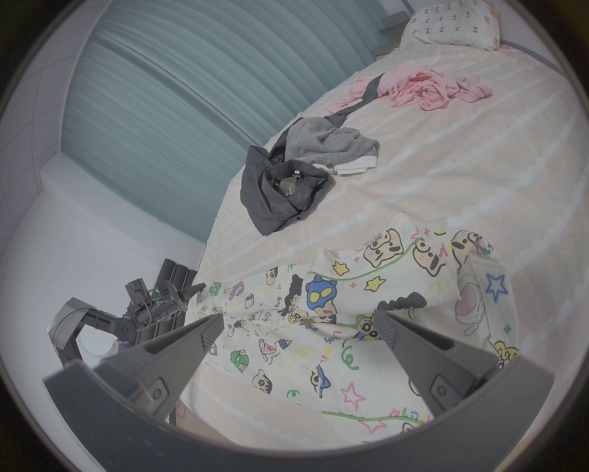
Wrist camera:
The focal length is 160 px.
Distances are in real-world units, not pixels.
pixel (286, 171) to pixel (186, 278) straight line	213.8 cm
proximity winner pixel (176, 123) vs pixel (166, 249)	pixel (176, 123)
closer to viewer pixel (186, 157) vs pixel (286, 171)	pixel (286, 171)
closer: pixel (186, 278) or pixel (281, 349)	pixel (281, 349)
pixel (252, 206) depth value	37.6 cm
3D distance between pixel (281, 349) and pixel (186, 157)	180.8 cm
